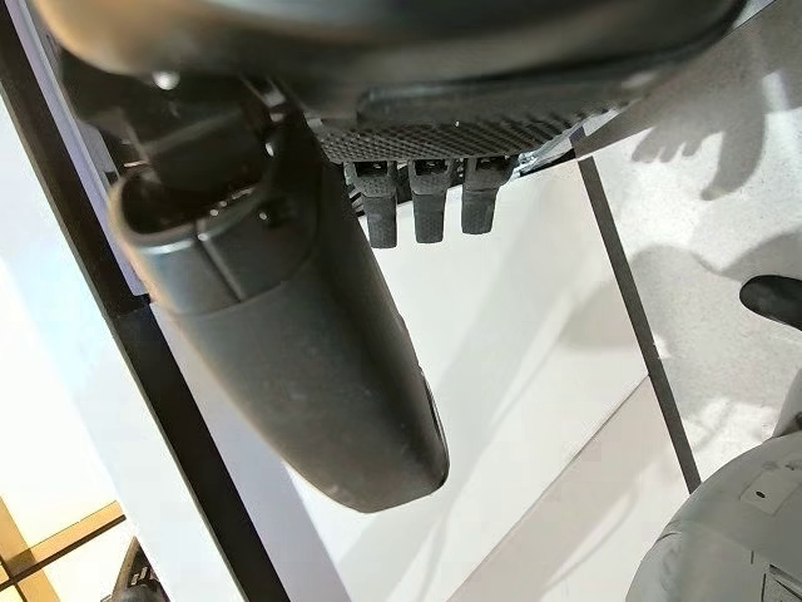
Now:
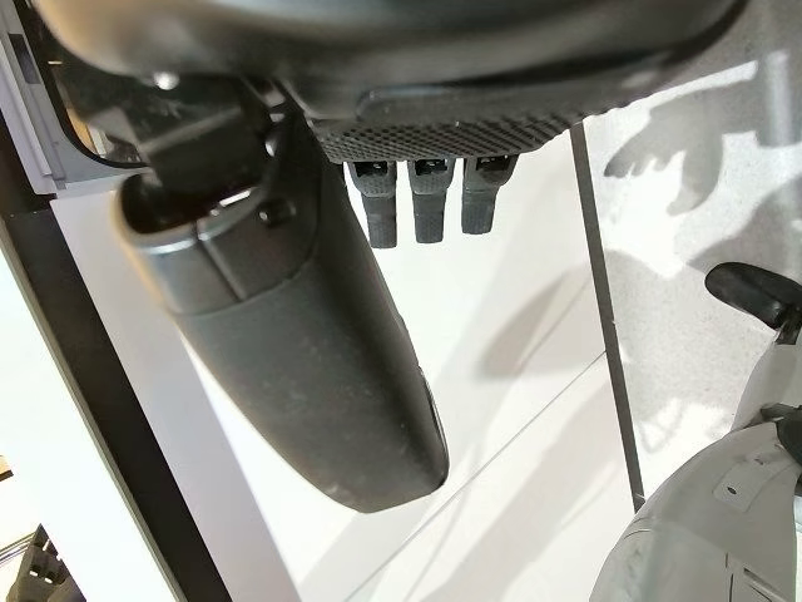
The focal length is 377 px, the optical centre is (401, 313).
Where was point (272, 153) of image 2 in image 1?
on the gripper
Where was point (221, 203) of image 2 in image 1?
on the gripper
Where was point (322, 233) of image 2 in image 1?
on the gripper
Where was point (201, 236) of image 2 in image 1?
on the gripper
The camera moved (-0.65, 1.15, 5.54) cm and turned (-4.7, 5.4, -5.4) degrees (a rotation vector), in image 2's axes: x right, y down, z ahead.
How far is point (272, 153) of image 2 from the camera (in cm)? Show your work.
Same point in image 1: it moves with the camera, so can't triangulate
Depth by eye ≈ 5.3 cm
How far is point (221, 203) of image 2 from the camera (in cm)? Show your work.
Same point in image 1: it moves with the camera, so can't triangulate
Depth by eye ≈ 5.6 cm
